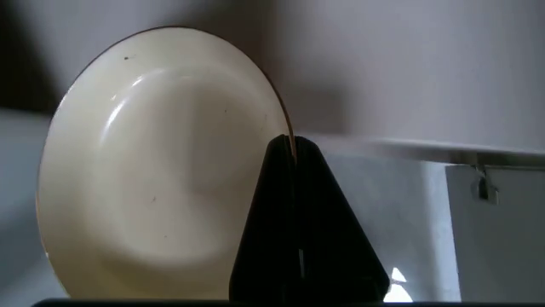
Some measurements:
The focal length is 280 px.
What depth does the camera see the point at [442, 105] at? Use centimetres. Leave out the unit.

37.8

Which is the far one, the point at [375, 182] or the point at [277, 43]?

point at [375, 182]

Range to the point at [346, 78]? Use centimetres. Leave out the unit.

41.1

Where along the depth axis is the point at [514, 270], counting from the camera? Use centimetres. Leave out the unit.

30.0

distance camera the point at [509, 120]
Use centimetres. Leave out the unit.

35.4

